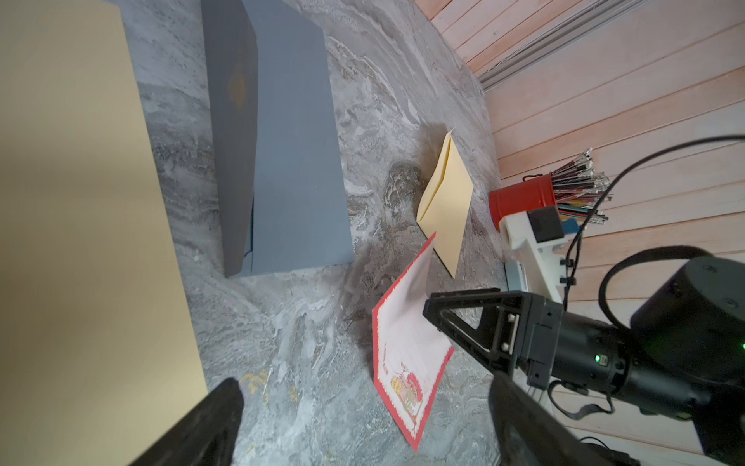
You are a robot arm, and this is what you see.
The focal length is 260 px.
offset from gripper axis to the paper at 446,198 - right 12.5cm, down 4.4cm
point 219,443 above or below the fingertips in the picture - below
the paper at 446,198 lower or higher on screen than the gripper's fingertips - higher
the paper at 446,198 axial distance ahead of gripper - 32.6cm
